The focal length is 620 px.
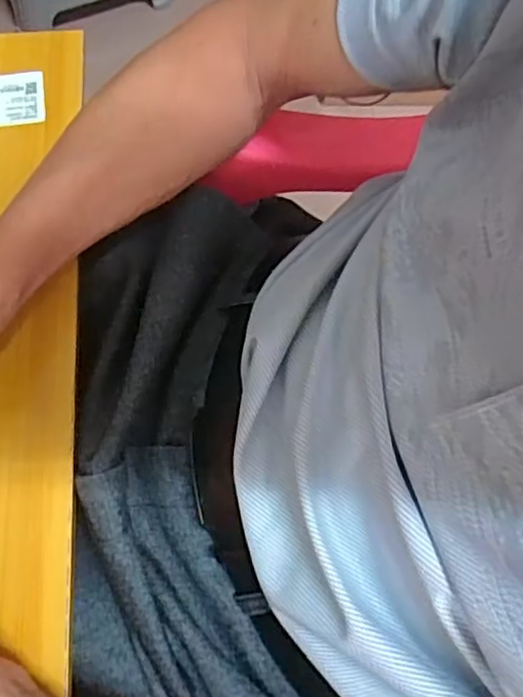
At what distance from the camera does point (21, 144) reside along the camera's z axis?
422 millimetres

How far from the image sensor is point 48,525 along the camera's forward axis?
1.102 ft

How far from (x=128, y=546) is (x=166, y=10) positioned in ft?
3.644

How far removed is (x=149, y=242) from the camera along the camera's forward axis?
39.8 centimetres

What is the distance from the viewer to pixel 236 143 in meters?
0.391

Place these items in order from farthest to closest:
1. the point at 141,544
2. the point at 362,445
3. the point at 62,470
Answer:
the point at 141,544
the point at 62,470
the point at 362,445

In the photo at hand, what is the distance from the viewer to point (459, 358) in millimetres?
281

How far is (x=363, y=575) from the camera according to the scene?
0.317m

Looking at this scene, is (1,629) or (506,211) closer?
(506,211)

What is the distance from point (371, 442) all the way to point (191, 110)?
0.677 ft

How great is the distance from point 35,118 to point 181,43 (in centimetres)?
13.7

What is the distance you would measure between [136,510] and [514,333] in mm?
238

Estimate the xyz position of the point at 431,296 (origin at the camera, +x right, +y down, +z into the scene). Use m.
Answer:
(0.070, -0.026, 0.292)

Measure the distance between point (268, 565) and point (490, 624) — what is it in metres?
0.101

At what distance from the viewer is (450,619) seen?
0.924ft

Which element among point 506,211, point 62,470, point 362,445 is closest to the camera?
point 506,211

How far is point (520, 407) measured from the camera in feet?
0.810

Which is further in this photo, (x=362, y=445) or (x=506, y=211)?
(x=362, y=445)

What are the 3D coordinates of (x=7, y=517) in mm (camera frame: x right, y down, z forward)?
(-140, 89, 332)

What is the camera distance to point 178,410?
388 mm

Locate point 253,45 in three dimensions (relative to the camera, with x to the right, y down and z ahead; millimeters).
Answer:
(-6, -175, 340)

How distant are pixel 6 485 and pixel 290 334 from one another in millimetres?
175
